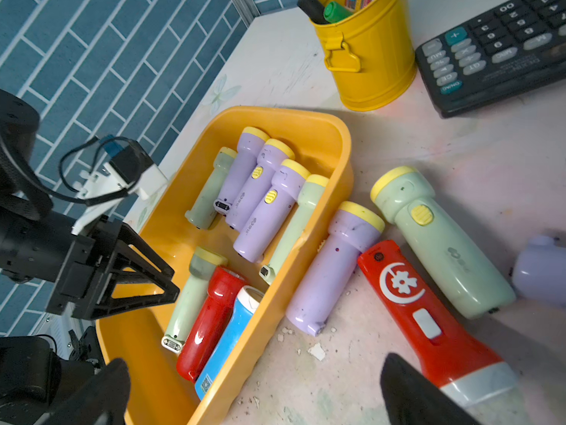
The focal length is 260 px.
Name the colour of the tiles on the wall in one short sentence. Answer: The wall tiles are blue-grey.
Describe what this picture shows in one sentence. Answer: A robot gripper reaches over a bin of colourful flashlights on a table, with more flashlights, a small bucket of stationery and a calculator nearby.
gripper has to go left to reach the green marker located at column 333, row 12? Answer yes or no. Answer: No
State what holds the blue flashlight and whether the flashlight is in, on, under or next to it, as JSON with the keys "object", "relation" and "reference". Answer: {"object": "blue flashlight", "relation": "in", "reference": "yellow-orange bin"}
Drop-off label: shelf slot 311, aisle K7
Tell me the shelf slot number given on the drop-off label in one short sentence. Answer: The shelf slot number is 311.
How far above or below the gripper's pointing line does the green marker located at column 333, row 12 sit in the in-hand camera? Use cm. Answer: Up 14.3 cm
